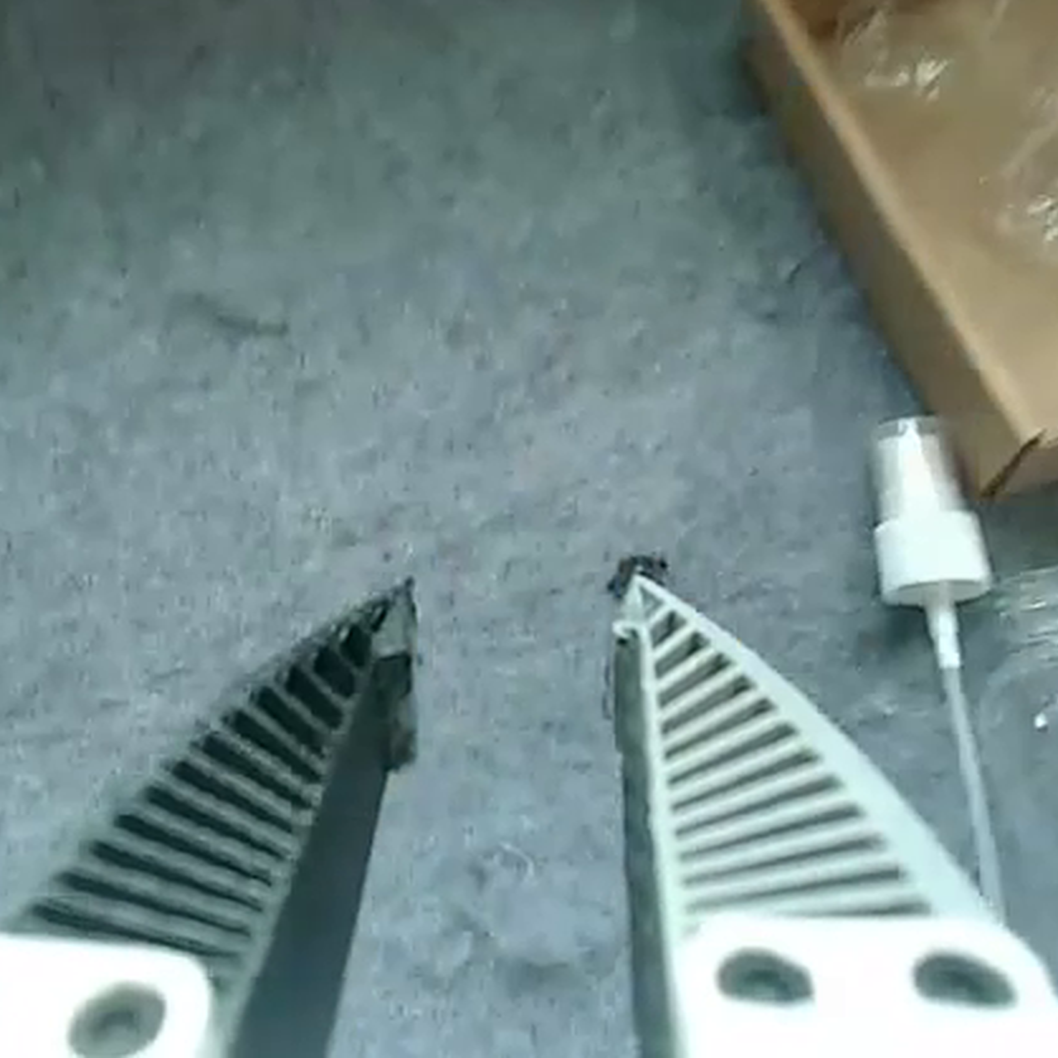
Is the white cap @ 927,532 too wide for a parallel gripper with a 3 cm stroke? no
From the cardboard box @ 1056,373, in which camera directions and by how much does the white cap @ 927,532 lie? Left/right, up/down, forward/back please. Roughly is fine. left: 4 cm, then down: 4 cm, then back: 3 cm
